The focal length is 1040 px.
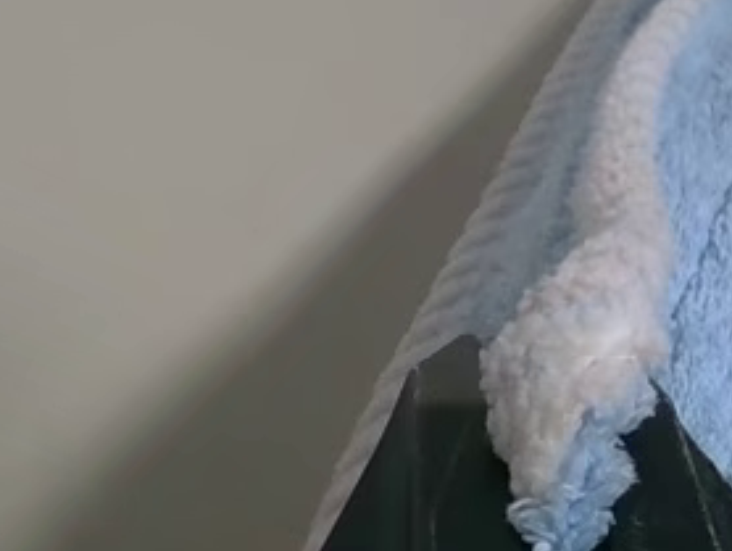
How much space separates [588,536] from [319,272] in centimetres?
8.8

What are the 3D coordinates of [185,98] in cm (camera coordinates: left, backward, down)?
(2.9, -16.7, -2.8)

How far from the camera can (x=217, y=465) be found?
0.129m

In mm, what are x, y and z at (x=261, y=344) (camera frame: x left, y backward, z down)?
(14, -142, 9)

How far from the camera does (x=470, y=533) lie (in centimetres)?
6.5

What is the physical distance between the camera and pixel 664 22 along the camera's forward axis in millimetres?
128

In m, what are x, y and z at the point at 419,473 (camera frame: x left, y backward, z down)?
(-0.004, -0.069, 0.013)

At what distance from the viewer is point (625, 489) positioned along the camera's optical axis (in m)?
0.067

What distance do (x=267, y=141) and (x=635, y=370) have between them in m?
0.102

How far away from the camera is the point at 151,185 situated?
6.13 inches

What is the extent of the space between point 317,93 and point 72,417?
0.069 meters

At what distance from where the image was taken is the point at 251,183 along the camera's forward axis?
15.9 cm

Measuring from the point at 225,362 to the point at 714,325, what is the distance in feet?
0.208

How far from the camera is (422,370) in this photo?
7.8 centimetres

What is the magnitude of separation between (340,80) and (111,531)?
3.34 inches

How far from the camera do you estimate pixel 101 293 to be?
0.469ft

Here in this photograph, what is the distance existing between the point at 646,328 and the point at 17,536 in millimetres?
79

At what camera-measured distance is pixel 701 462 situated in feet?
0.230
